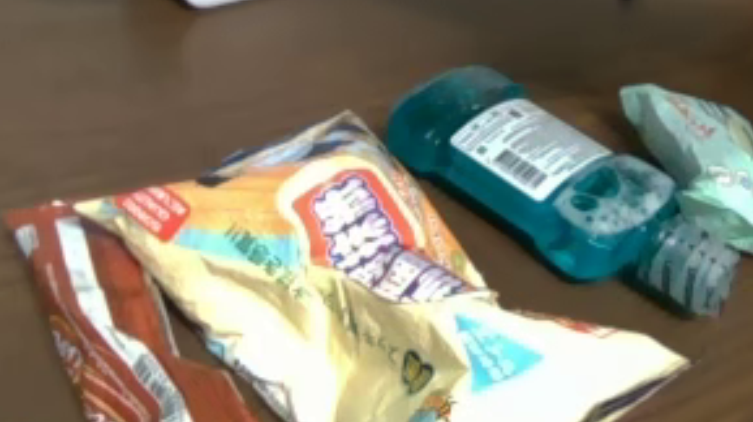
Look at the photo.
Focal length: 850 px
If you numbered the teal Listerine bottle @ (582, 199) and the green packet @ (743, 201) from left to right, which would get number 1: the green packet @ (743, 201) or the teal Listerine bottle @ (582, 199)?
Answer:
the teal Listerine bottle
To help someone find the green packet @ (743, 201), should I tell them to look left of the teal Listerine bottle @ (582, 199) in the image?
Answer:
no
